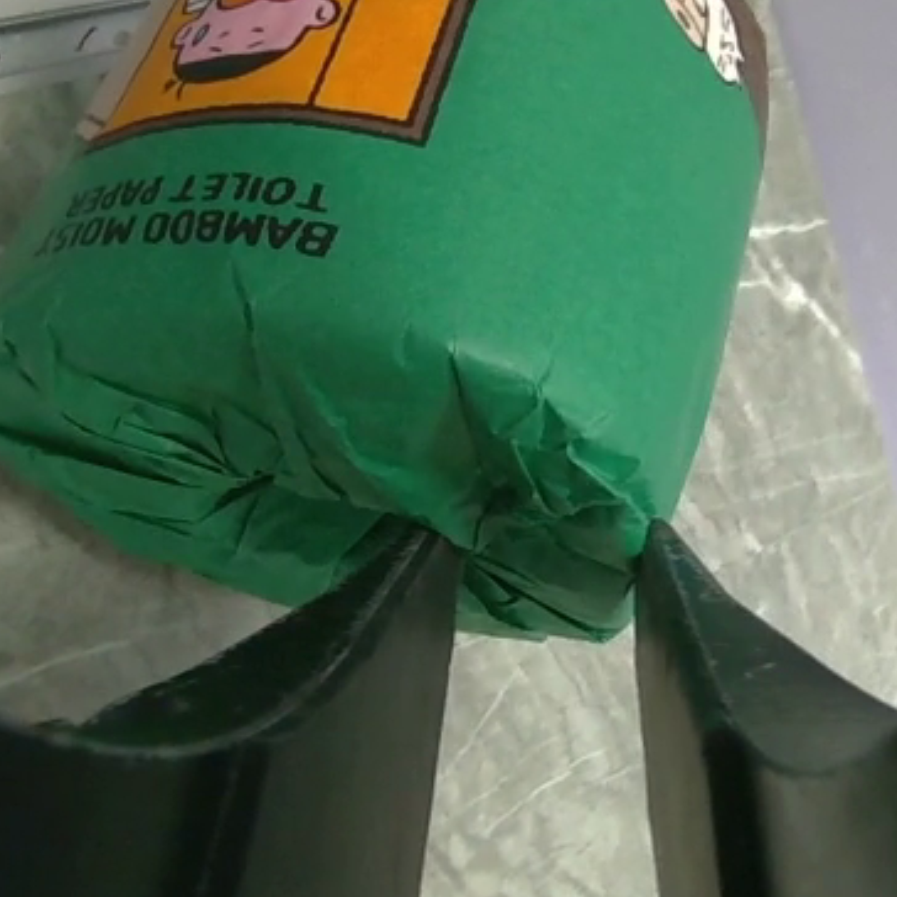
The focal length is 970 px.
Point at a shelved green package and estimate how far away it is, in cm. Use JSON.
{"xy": [380, 255], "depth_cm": 11.4}
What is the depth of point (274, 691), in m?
0.080
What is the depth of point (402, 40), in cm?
12.4
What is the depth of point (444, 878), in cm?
24.3
